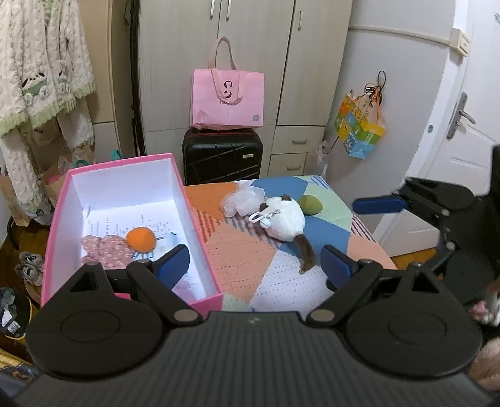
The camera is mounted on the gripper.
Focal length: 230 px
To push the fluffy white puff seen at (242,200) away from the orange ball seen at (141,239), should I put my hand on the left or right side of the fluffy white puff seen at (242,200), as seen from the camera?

left

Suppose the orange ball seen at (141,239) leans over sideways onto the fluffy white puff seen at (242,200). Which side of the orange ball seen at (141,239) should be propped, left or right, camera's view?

right

